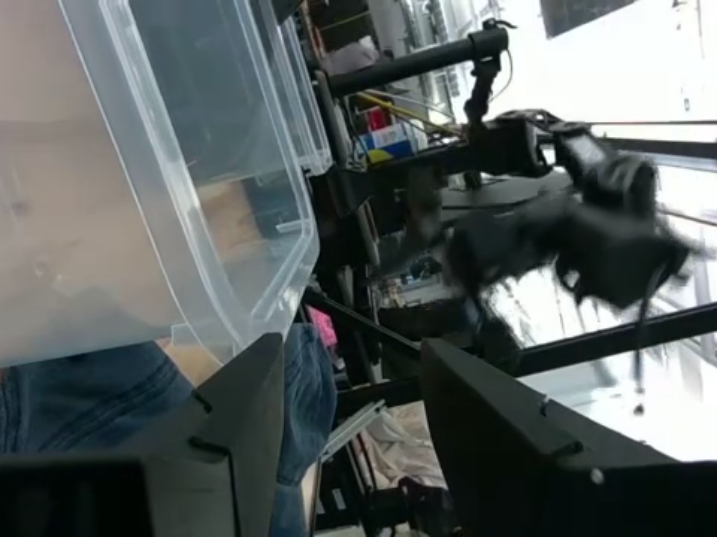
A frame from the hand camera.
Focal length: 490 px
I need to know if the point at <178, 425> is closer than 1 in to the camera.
No.
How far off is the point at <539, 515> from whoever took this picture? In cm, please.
6.5
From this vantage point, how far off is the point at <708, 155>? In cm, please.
203.3
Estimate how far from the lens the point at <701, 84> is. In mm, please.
2771
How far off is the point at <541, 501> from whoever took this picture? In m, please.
0.064
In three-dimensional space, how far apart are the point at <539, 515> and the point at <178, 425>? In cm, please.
4.9
